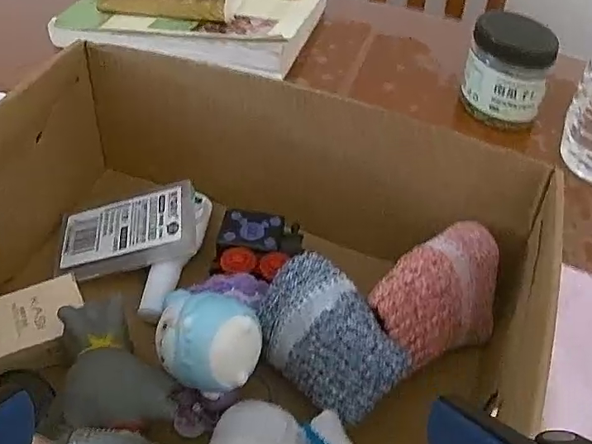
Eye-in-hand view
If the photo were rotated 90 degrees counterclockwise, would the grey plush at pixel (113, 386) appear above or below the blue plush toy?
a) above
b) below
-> b) below
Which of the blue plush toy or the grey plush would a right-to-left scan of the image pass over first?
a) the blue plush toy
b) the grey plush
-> a) the blue plush toy
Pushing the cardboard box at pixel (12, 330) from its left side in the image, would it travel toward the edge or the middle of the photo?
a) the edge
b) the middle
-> b) the middle
